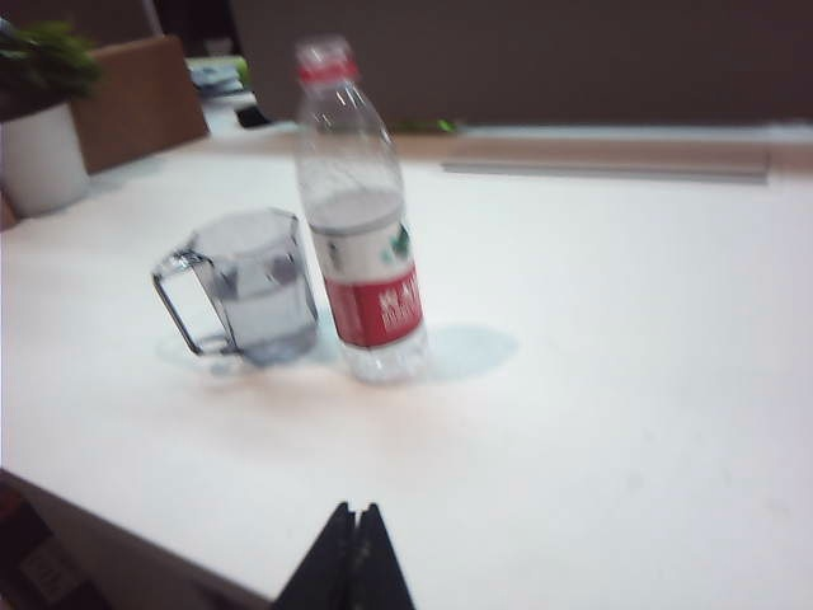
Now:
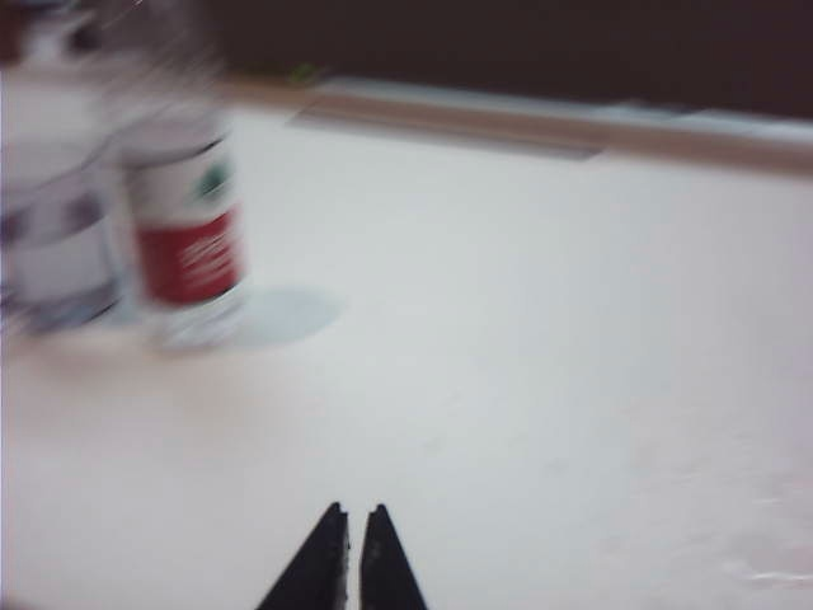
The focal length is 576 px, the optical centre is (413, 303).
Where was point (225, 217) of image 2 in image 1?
[411, 272]
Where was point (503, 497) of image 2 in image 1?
[710, 549]
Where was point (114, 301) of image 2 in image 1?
[312, 342]
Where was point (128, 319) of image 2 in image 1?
[326, 357]
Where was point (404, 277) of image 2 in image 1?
[576, 313]
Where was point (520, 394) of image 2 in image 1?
[717, 438]
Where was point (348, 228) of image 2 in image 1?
[514, 264]
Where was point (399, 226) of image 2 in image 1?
[565, 261]
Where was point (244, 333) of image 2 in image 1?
[427, 371]
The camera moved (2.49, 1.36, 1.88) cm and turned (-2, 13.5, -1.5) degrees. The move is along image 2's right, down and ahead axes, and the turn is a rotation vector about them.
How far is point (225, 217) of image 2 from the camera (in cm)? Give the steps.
Match in image 1: (411, 272)
Lens distortion: small
Without the rotation = (411, 272) rotated by (2, -13.5, 1.5) degrees = (274, 249)
Shift in x = 274 - 225 = 49 px
Pixels from centre = 274 - 413 = -139 px
Depth = (focal length * move right - pixels from centre * move ahead) / shift = (576 * 2.49 - (-139) * 1.88) / 49 = (1434.24 - (-261.32)) / 49 = 1695.56 / 49 = 34.6 cm
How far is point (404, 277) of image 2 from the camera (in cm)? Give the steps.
Match in image 1: (576, 313)
Lens distortion: small
Without the rotation = (576, 313) rotated by (2, -13.5, 1.5) degrees = (436, 295)
Shift in x = 436 - 404 = 32 px
Pixels from centre = 436 - 413 = 23 px
Depth = (focal length * move right - pixels from centre * move ahead) / shift = (576 * 2.49 - 23 * 1.88) / 32 = (1434.24 - 43.24) / 32 = 1391 / 32 = 43.5 cm
